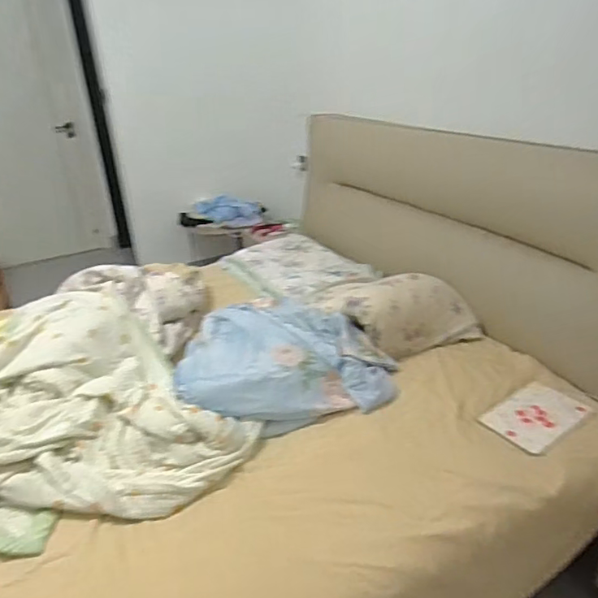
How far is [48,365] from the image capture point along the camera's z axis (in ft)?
4.565

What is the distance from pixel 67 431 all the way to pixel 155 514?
0.317 m

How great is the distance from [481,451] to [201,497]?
0.690 m

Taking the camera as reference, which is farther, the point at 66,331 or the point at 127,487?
the point at 66,331

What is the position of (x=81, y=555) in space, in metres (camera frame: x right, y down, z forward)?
(-0.454, 0.535, 1.092)

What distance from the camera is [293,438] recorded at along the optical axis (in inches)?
54.37

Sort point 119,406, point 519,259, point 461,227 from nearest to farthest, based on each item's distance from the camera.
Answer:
point 119,406, point 519,259, point 461,227

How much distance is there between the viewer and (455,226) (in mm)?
2024

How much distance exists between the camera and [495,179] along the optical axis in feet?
5.947

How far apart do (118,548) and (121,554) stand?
0.014m

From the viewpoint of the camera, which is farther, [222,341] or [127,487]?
[222,341]

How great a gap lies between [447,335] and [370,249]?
0.861 metres

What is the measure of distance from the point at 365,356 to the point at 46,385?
0.888 meters

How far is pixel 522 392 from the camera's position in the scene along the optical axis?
146.4cm

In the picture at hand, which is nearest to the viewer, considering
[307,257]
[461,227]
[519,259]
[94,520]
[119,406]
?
[94,520]

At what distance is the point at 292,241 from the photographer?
2.693m

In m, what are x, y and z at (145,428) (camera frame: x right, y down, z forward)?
(-0.379, 0.321, 1.295)

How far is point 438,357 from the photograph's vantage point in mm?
1669

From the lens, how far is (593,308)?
4.789 ft

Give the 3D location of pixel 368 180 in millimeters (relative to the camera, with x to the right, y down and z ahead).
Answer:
(319, -542, 2398)

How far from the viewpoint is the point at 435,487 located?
1212mm

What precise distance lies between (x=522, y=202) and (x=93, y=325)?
1408 millimetres
